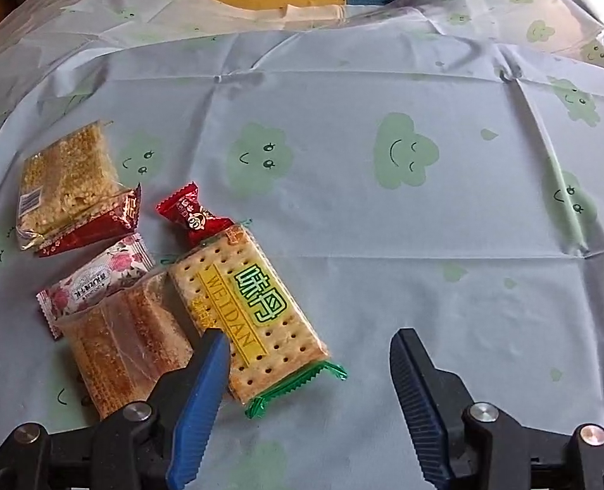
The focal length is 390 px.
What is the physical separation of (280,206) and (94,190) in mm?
117

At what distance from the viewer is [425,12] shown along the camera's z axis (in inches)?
22.06

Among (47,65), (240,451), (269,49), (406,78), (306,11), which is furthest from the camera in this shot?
(306,11)

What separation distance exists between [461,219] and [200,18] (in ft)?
2.147

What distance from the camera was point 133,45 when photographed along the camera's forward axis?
0.446 m

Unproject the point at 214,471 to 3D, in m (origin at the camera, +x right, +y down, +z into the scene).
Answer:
(-0.042, 0.110, 0.162)

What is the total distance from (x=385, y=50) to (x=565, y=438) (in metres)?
0.324

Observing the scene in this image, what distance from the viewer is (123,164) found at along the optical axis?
0.266 meters

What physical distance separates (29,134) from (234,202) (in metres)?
0.248

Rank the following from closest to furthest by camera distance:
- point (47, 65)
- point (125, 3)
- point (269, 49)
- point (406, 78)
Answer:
point (406, 78)
point (269, 49)
point (47, 65)
point (125, 3)

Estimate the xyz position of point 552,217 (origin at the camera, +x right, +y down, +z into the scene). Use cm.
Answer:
(16.1, -1.6, 21.4)

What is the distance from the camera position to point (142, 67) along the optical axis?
0.323 metres

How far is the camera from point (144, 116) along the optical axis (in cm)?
28.8

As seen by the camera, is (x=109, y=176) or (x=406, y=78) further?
(x=406, y=78)

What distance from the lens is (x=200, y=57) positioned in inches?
12.76

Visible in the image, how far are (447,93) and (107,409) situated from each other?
1.023 feet

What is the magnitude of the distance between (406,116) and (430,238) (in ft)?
0.337

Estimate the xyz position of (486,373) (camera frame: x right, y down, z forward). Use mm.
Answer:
(93, 66, 175)

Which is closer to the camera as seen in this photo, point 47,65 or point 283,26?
point 47,65

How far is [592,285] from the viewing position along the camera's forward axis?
188mm

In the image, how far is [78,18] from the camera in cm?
45.7

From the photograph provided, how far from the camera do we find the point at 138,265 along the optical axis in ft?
0.700

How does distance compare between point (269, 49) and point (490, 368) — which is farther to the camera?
point (269, 49)
